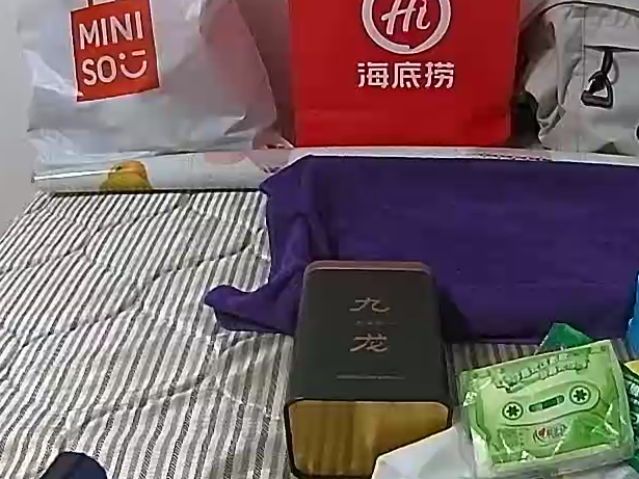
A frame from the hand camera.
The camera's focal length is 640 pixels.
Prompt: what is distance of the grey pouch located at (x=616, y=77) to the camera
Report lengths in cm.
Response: About 60.0 centimetres.

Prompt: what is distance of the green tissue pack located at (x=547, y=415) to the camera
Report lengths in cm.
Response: About 27.3 centimetres.

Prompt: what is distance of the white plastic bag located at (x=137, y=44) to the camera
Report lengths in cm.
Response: About 51.6 centimetres.

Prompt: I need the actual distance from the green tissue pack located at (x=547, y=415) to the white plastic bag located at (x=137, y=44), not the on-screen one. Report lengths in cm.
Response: That's roughly 46.4 centimetres.

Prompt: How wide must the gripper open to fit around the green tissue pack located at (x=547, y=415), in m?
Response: I'd put it at 0.072 metres.

